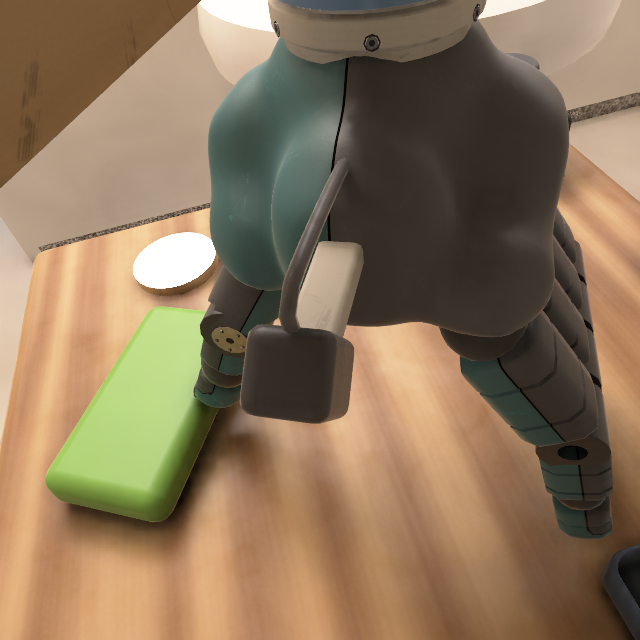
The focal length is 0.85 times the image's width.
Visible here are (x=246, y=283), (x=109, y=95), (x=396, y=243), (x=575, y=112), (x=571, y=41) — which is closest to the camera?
(x=396, y=243)

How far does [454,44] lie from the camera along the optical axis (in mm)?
143

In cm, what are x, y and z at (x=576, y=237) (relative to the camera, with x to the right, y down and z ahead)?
(19.1, -6.2, 40.7)

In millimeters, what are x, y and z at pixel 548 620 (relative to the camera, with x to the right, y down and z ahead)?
(102, 134, 243)

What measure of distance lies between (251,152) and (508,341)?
0.320 feet

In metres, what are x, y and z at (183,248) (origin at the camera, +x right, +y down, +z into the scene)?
(-0.112, -0.059, 0.449)

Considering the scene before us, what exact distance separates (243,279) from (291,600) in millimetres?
169

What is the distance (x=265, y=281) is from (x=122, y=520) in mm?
196

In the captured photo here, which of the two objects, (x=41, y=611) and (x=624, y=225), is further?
(x=624, y=225)

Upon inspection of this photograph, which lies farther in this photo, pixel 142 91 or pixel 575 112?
pixel 575 112

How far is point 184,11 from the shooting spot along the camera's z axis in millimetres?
66

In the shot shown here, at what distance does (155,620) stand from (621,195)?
436 millimetres

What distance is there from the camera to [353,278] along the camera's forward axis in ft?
0.42

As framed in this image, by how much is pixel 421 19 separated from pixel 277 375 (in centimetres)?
9.2

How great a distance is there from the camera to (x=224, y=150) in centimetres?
17.4

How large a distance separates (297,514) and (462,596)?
9.0 cm

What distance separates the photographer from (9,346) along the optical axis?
1694mm

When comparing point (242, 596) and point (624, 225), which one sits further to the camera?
point (624, 225)

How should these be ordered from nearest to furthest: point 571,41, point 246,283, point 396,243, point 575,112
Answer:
1. point 396,243
2. point 246,283
3. point 571,41
4. point 575,112

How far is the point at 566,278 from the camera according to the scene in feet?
0.70

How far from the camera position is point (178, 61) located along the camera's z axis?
1626 mm

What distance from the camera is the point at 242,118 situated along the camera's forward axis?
0.555ft

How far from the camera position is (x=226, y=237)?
0.580ft
